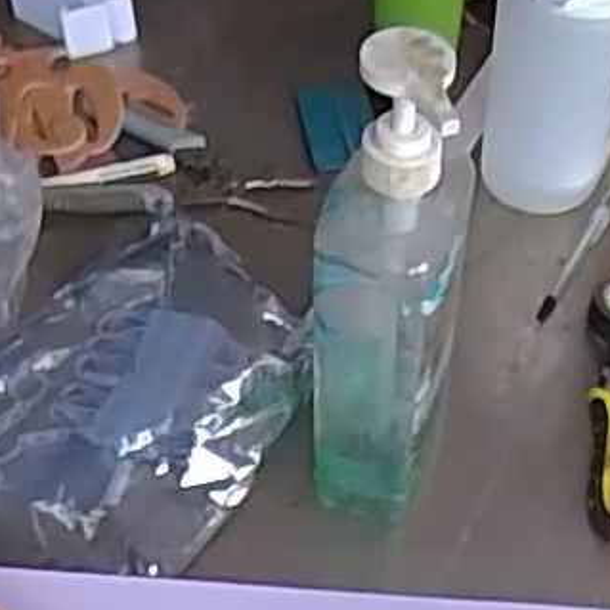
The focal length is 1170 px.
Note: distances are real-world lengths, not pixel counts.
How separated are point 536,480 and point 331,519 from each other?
0.421 ft

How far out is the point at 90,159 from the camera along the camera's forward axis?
888 mm

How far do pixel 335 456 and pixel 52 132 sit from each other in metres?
0.411

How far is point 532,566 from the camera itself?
0.651 m

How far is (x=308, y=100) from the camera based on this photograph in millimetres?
893

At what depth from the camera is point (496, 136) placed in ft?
2.561

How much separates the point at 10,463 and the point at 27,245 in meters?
0.145

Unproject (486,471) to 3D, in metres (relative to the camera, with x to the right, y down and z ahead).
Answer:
(0.110, 0.101, 0.700)

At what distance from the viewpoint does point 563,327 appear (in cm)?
77.3

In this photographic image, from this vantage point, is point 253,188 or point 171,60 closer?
point 253,188

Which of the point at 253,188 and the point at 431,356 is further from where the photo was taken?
the point at 253,188

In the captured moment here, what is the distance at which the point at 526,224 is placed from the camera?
84.8 centimetres

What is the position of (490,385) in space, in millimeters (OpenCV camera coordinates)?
(118, 51, 735)

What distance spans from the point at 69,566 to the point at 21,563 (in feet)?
0.084

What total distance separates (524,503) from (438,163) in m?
0.255

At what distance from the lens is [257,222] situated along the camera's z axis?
0.837 metres

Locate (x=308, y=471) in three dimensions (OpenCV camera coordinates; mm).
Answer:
(2, 96, 676)

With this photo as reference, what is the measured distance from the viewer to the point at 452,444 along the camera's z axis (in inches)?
27.80

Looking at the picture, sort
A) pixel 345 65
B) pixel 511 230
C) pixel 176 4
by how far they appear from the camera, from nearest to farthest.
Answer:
pixel 511 230
pixel 345 65
pixel 176 4

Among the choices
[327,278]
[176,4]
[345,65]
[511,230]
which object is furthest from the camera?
[176,4]

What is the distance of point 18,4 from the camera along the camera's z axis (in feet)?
3.336

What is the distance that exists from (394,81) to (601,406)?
1.038ft
